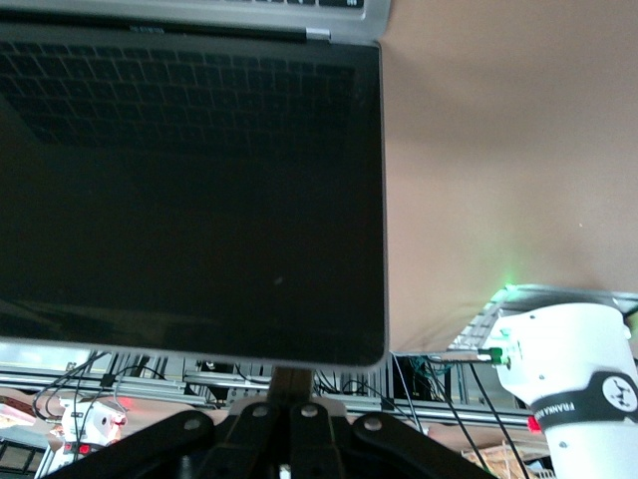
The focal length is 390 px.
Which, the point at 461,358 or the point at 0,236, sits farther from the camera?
the point at 461,358

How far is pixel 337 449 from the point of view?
93mm

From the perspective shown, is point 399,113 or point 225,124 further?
point 399,113

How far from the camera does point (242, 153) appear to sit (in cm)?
18.7

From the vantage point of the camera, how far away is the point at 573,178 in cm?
33.5

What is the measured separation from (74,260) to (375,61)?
19.4 centimetres

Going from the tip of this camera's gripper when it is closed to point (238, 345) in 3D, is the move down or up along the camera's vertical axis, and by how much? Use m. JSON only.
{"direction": "up", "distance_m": 0.023}

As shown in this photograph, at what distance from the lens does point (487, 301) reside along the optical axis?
1.722 feet

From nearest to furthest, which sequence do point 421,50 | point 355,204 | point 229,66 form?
1. point 355,204
2. point 229,66
3. point 421,50

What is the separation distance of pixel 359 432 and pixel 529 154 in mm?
293

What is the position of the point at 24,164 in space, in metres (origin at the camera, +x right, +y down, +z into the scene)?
(-0.137, -0.036, 0.177)

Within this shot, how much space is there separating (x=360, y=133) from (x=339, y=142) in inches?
0.52

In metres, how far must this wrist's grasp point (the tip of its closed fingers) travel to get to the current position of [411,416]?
1.185

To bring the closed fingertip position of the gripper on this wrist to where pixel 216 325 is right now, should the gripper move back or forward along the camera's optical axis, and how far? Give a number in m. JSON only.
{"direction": "back", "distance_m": 0.026}

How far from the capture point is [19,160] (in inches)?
6.99

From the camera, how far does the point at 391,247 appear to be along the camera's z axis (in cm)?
43.4

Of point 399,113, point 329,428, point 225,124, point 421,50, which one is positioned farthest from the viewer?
point 399,113

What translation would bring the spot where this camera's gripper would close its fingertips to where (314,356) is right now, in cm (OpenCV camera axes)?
(0.8, -2.0, -3.1)

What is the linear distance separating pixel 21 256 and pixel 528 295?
533 millimetres

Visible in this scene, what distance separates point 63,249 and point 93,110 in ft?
0.287

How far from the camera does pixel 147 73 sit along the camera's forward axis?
21.9 centimetres

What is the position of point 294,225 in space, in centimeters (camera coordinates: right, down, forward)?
(-1.1, -0.7, 16.4)

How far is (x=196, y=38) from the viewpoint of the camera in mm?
240

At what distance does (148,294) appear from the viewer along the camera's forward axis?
0.471 ft

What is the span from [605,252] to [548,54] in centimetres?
27.2

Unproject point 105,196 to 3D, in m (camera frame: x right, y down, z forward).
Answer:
(-0.095, -0.020, 0.169)

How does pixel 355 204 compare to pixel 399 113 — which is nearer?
pixel 355 204
